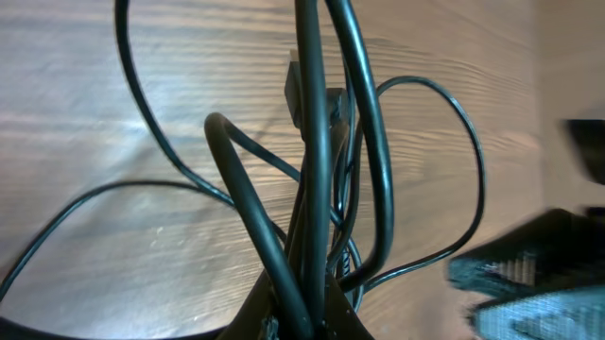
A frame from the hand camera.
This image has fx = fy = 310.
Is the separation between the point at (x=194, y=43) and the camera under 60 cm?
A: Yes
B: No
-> A
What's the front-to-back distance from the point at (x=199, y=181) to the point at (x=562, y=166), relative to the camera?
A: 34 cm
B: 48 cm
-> B
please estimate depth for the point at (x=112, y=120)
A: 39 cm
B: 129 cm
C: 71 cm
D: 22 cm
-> D
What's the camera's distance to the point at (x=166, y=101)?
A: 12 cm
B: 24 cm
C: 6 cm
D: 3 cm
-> B
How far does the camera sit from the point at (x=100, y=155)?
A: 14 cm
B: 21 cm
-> B
